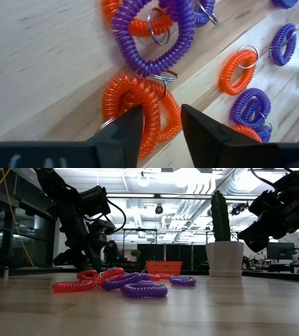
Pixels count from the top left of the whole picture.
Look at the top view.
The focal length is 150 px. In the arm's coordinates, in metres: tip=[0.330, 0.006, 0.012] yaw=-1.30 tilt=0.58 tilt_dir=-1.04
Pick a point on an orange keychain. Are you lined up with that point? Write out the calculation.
Orange keychain: pixel (157, 114)
Spot straight below the gripper: (161, 110)
Offset right in the image ≈ -0.010 m
Offset up in the image ≈ 0.002 m
Image right, in the arm's axes = (cos(yaw), sin(yaw)) = (cos(-1.30), sin(-1.30)) = (0.267, -0.964)
Image up, in the arm's axes = (-sin(yaw), cos(yaw)) = (0.964, 0.267)
Move = offset right × image right + offset up × image up = -0.010 × (0.267, -0.964) + 0.002 × (0.964, 0.267) = (-0.001, 0.010) m
Target = tip + move = (0.330, 0.006) + (-0.001, 0.010) = (0.329, 0.016) m
Distance to move = √((-0.001)² + 0.010²) = 0.010 m
Lined up (within 0.02 m)? 0.010 < 0.02, so yes
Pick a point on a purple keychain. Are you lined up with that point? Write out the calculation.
Purple keychain: pixel (179, 44)
Spot straight below the gripper: (161, 110)
Offset right in the image ≈ 0.001 m
Offset up in the image ≈ 0.046 m
Image right, in the arm's axes = (cos(yaw), sin(yaw)) = (cos(-1.30), sin(-1.30)) = (0.267, -0.964)
Image up, in the arm's axes = (-sin(yaw), cos(yaw)) = (0.964, 0.267)
Move = offset right × image right + offset up × image up = 0.001 × (0.267, -0.964) + 0.046 × (0.964, 0.267) = (0.045, 0.011) m
Target = tip + move = (0.330, 0.006) + (0.045, 0.011) = (0.375, 0.017) m
Distance to move = √(0.045² + 0.011²) = 0.046 m
Lined up (within 0.02 m)? 0.046 ≥ 0.02, so no
